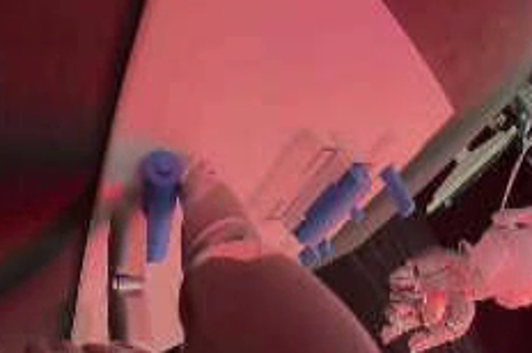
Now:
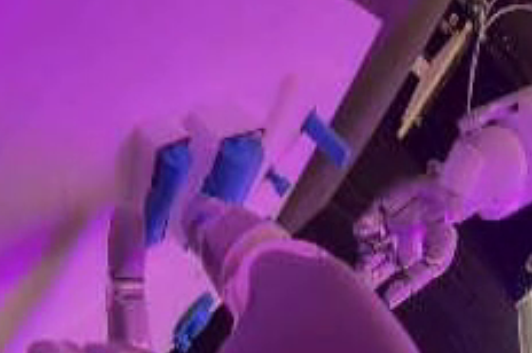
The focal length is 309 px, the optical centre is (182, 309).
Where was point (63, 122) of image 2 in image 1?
[282, 98]
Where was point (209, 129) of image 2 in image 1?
[347, 151]
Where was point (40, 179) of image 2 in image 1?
[249, 130]
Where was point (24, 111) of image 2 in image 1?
[273, 76]
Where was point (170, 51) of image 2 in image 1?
[347, 85]
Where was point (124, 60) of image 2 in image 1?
[327, 78]
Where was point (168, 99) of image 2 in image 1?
[329, 117]
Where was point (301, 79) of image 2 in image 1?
[393, 137]
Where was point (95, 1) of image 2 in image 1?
[337, 33]
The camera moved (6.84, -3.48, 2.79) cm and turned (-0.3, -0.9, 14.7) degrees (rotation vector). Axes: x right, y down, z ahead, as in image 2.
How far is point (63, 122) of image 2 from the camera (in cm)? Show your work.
Match in image 1: (282, 98)
Lens distortion: too large to triangulate
Estimated depth ≈ 9.6 cm
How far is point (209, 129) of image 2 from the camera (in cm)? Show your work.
Match in image 1: (347, 151)
Lens distortion: too large to triangulate
Estimated depth ≈ 13.6 cm
